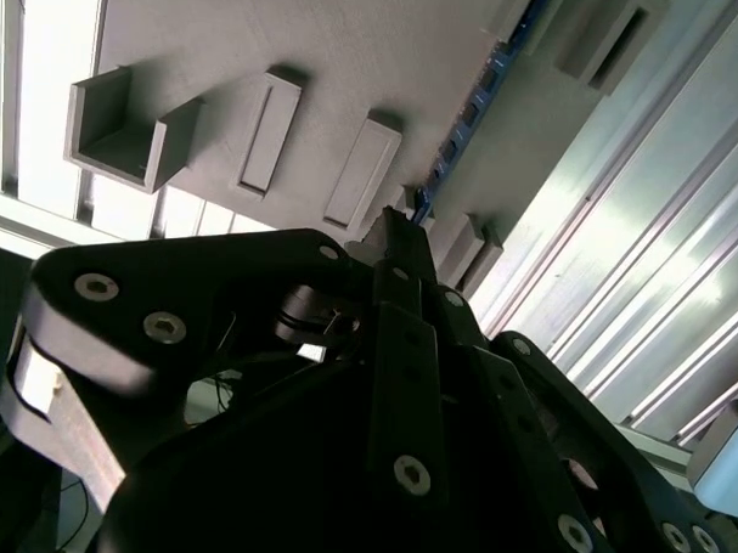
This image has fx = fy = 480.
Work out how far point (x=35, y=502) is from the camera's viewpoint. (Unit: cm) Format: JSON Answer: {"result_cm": 163.1}
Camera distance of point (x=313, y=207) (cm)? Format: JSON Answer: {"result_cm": 24.0}
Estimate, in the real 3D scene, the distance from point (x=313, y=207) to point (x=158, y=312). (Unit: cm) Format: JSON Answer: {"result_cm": 16.7}
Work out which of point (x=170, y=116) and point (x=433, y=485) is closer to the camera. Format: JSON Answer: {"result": "point (x=433, y=485)"}
